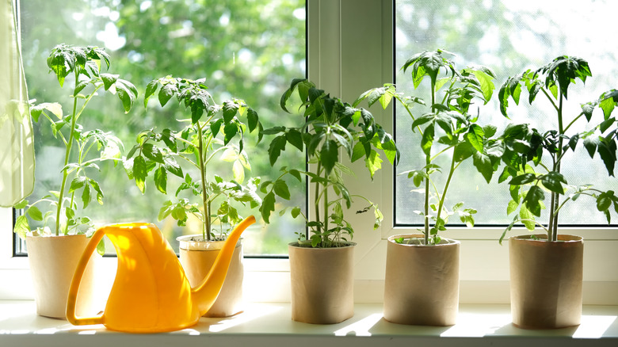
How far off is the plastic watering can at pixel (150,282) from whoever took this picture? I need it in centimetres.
116.2 centimetres
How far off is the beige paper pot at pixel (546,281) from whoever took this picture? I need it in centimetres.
116.5 centimetres
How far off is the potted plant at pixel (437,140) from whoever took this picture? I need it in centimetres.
123.5 centimetres
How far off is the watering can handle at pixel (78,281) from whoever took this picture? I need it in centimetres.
115.5 centimetres
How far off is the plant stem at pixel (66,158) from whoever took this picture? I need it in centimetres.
125.5 centimetres
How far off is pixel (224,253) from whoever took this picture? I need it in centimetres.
120.3 centimetres
